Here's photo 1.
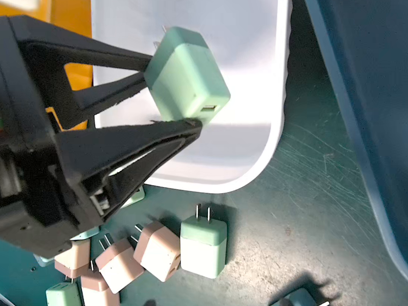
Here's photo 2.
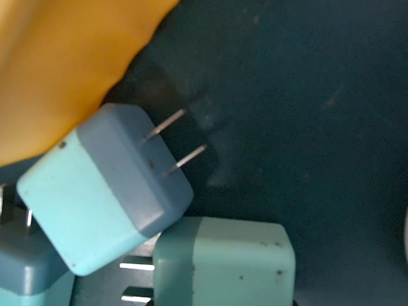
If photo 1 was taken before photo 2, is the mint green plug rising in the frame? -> no
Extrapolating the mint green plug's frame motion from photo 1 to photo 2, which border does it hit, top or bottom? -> bottom
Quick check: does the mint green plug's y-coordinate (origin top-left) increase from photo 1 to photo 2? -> yes
